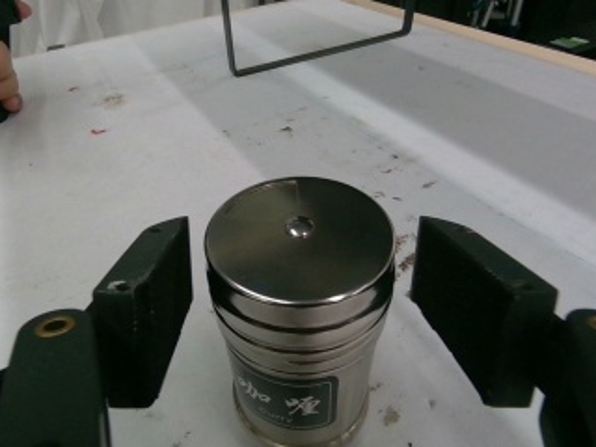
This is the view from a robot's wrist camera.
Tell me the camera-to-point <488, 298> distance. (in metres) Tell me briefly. About 0.075 meters from the camera.
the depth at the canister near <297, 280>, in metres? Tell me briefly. Its depth is about 0.076 meters.
